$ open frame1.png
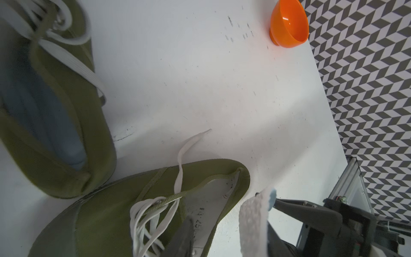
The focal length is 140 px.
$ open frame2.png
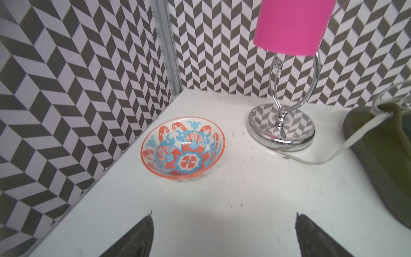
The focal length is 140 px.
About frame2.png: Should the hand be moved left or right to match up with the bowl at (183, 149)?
I'm going with left.
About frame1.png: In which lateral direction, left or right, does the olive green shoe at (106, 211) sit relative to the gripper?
It's left for the olive green shoe at (106, 211).
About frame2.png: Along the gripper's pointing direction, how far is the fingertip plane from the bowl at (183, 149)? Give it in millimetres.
Roughly 164 mm ahead of the tips.
